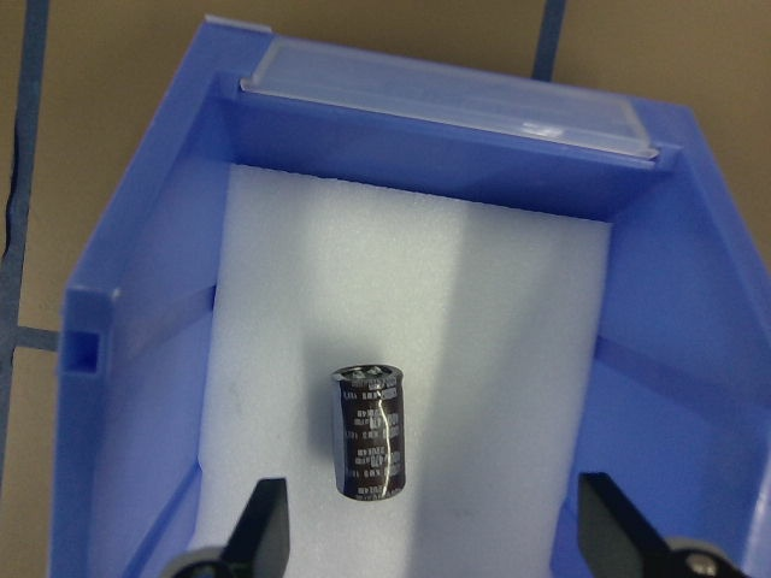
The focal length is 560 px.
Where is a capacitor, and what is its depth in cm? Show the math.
Pixel: (368, 403)
Endpoints: (368, 365), (368, 500)
Span in pixels = 500 − 365 = 135 px
Actual span ≈ 5.5 cm
Distance from the camera = focal length × actual span / span in pixels = 560 × 5.5 / 135 = 22.8 cm
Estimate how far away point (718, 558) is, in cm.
10.4
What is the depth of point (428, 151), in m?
0.217
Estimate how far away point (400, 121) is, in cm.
20.2
